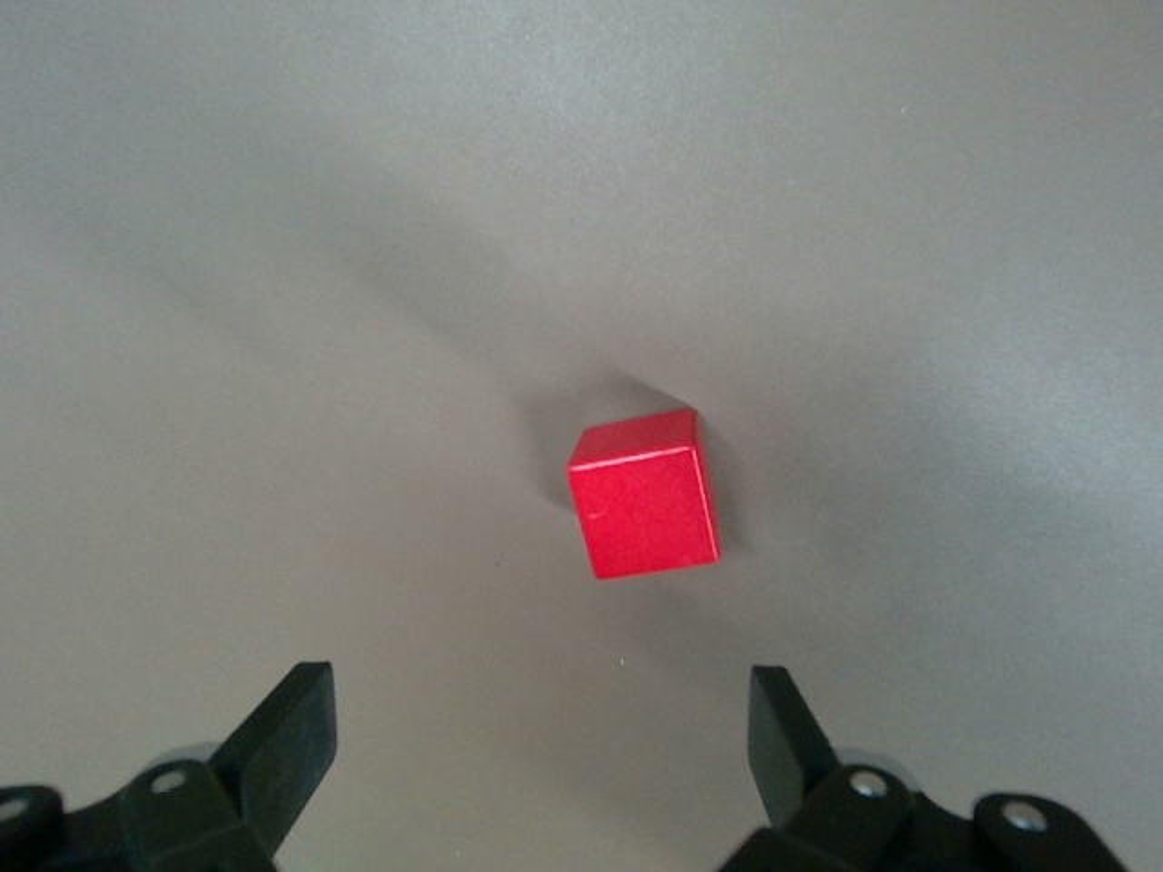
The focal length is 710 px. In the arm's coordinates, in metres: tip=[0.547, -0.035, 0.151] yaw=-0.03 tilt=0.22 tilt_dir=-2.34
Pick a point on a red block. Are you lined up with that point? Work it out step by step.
Red block: at (640, 480)
Going straight down, the gripper lands at: (601, 540)
Error right in the image ≈ 0.014 m
Error up in the image ≈ 0.024 m
Image right, in the arm's axes = (cos(yaw), sin(yaw)) = (cos(-0.03), sin(-0.03)) = (1.000, -0.030)
Image up, in the arm's axes = (-sin(yaw), cos(yaw)) = (0.030, 1.000)
Move = error right * image right + error up * image up = 0.014 * (1.000, -0.030) + 0.024 * (0.030, 1.000) = (0.015, 0.024) m
Target = tip + move = (0.547, -0.035) + (0.015, 0.024) = (0.562, -0.011) m
Distance to move = sqrt(0.015^2 + 0.024^2) = 0.028 m
Lined up (within 0.02 m)? 0.028 >= 0.02, so no
